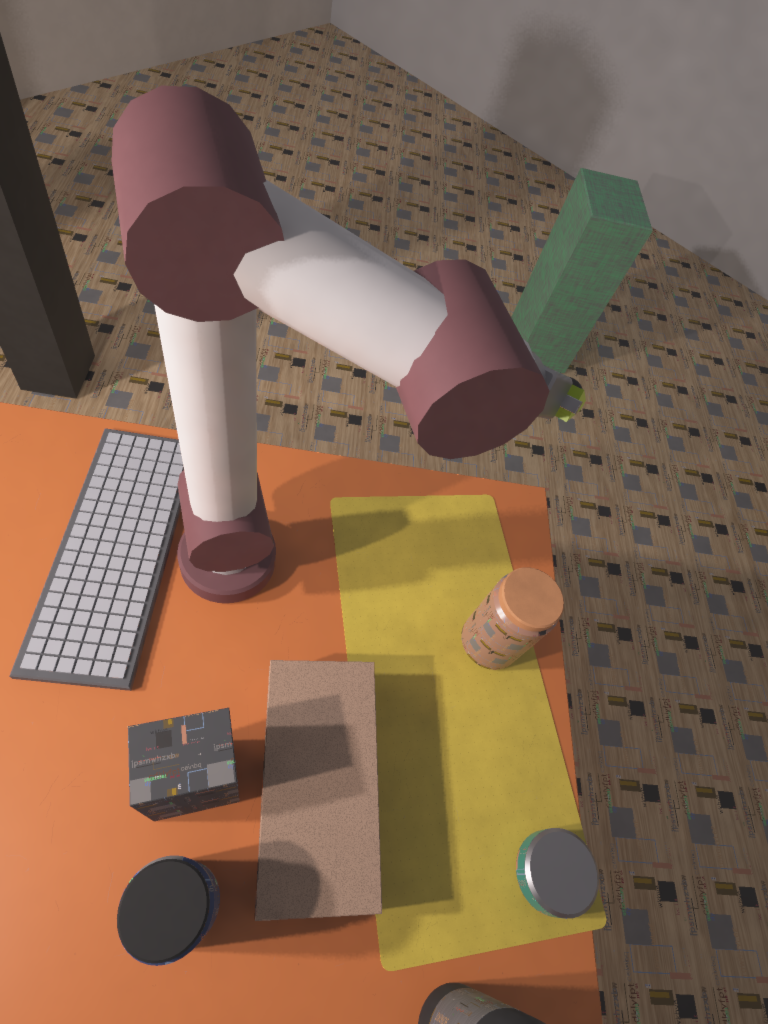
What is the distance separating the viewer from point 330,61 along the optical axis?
303.4 centimetres

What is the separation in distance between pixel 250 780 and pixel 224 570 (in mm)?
237

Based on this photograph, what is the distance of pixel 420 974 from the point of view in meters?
0.614

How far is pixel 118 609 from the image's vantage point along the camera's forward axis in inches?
28.75

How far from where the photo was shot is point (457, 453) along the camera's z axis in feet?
1.442

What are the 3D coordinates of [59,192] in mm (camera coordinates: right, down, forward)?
(-1152, -1134, 2147)

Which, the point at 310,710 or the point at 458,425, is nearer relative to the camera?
the point at 458,425

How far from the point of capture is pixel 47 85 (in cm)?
242.7

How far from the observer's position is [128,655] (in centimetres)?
70.5

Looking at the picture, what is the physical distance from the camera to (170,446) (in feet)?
2.832

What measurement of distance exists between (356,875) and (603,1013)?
99.4 centimetres

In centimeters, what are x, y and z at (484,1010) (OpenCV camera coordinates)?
(8.2, 40.8, 49.5)

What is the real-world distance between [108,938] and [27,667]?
28.8 centimetres

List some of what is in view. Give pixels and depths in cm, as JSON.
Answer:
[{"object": "keyboard", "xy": [107, 567], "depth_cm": 75.8}, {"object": "box", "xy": [319, 793], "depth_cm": 62.0}]

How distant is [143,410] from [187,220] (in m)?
1.520

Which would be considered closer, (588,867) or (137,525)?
(588,867)

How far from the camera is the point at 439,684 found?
773 mm

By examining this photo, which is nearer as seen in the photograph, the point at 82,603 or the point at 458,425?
the point at 458,425
